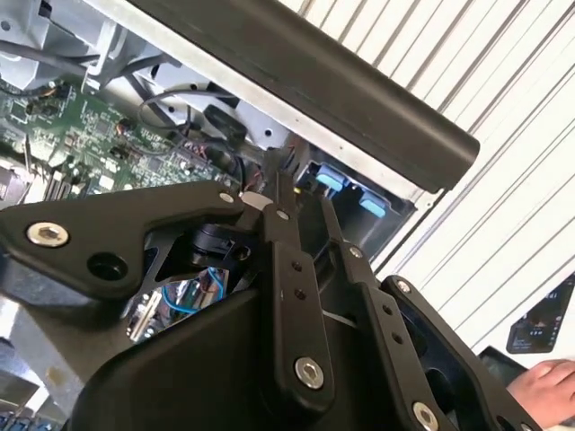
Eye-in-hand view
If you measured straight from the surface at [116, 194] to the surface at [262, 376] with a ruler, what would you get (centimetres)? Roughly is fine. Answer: 6 centimeters
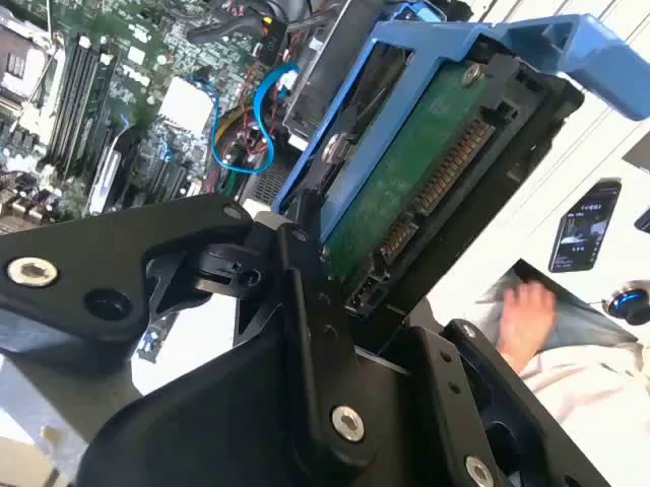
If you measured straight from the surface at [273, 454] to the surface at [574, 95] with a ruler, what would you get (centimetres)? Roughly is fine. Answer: 9 centimeters
